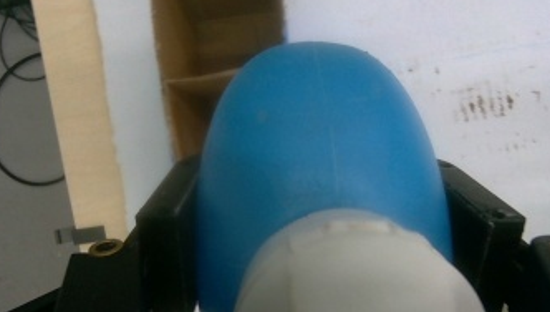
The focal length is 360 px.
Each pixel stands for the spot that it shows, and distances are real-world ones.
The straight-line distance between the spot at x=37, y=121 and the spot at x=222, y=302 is one hundred sixteen centimetres.
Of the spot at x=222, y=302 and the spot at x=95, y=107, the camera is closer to the spot at x=222, y=302.
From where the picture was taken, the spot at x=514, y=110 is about forty-three centimetres away.
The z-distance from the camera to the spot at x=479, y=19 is forty-three centimetres.
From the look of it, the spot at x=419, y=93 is forty-three centimetres from the camera.
